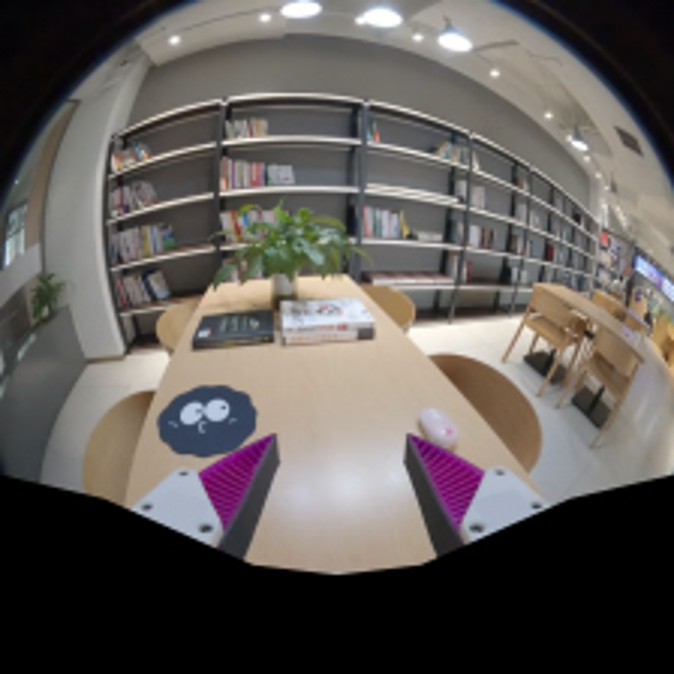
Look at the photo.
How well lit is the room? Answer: It is brightly lit, with several ceiling lamps switched on.
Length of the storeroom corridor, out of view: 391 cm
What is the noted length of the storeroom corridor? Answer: 391 cm
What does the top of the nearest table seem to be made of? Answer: Light-coloured wood
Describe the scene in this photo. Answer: A light wooden table stands in a room lined with tall, open bookshelves, with chairs around it and more seating off to the right. On the table are a leafy green plant, some books, a dark mat with a cartoon face and a small pale computer mouse. Two gripper fingers with purple ridged inner faces reach in from the bottom.
Which is farther away in this picture, the surface at (380,371) or the wooden worktop at (317,422)? Answer: The surface at (380,371) is further away.
Estimate the camera's range to the surface at (230,166). Use m. Answer: The surface at (230,166) sits about 1.583 m away.
So how far is the surface at (332,416) from the surface at (230,166)? Use m. Answer: The distance is about 1.990 m.
By what amount is the surface at (302,194) deeper than the surface at (332,416)? Use m. Answer: About 1.537 m.
